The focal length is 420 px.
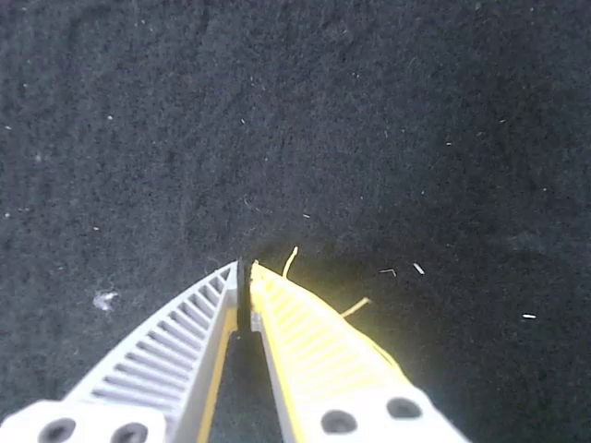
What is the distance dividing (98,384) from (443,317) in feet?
0.336

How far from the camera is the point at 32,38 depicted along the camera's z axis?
132 millimetres

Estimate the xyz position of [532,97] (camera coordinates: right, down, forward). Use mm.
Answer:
(82, -39, 140)

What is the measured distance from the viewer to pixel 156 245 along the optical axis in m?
0.134

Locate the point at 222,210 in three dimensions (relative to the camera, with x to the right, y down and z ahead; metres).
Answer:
(-0.020, -0.001, 0.132)

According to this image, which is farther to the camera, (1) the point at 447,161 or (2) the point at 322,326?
(1) the point at 447,161

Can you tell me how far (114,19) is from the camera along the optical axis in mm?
136

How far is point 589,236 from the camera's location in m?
0.138

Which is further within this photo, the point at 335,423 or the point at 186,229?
the point at 186,229

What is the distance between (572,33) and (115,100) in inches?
6.02

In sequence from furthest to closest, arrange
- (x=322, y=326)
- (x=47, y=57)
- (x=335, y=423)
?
(x=47, y=57) → (x=322, y=326) → (x=335, y=423)

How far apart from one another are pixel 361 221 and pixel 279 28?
0.067 metres

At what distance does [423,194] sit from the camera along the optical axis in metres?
0.138

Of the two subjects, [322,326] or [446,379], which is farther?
[446,379]

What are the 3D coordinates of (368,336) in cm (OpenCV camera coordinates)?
(2.7, 3.8, 13.3)

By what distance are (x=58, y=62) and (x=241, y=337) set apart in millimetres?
103

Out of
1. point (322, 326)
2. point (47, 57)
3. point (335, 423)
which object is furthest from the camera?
point (47, 57)

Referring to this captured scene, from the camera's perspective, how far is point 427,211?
0.137 m

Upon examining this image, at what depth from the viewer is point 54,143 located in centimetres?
13.1

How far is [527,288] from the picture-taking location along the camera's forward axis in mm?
136

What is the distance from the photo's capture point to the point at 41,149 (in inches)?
5.15

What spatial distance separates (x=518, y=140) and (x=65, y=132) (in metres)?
0.146

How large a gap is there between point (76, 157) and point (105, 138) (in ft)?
0.036
